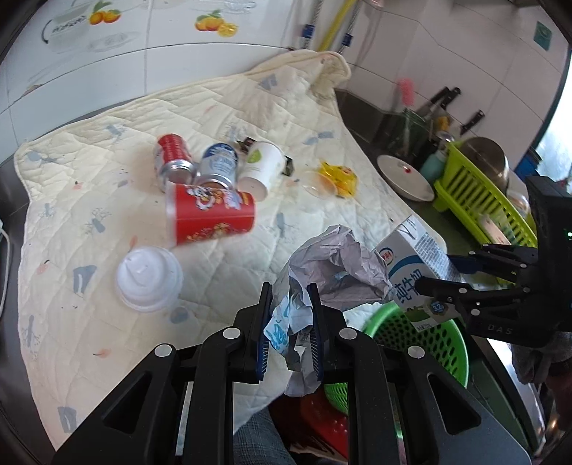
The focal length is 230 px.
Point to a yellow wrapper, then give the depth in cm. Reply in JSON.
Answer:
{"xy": [337, 176], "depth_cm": 41.0}

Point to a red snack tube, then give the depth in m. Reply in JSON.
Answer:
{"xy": [212, 215], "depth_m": 0.254}

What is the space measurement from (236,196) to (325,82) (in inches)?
14.20

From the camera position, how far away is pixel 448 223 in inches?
19.79

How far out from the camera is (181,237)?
0.24 metres

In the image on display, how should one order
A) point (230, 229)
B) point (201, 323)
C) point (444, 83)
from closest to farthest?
point (201, 323) < point (230, 229) < point (444, 83)

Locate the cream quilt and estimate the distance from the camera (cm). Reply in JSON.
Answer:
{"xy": [105, 308], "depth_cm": 19.8}

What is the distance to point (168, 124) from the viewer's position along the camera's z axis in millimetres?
386

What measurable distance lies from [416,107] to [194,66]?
2.609ft

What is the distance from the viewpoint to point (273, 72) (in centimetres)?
41.0

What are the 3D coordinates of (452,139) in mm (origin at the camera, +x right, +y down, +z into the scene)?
(470, -266, 472)

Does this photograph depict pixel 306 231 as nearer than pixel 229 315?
No

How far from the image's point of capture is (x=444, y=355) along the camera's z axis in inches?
13.26

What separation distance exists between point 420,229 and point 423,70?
79.5 cm

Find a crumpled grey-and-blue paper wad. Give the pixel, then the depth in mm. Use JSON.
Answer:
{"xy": [335, 267], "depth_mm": 128}

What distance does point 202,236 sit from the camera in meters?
0.26

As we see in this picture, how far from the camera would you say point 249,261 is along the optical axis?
0.29 m

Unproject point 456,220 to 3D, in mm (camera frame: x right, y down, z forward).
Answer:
(505, -36, 528)

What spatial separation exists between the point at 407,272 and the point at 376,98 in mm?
669

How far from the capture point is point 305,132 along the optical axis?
50.6 cm

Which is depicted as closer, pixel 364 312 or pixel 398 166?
pixel 364 312

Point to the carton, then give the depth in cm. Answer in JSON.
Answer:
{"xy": [416, 267], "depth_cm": 17.6}

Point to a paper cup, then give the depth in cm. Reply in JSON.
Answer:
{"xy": [260, 166], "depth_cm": 33.4}
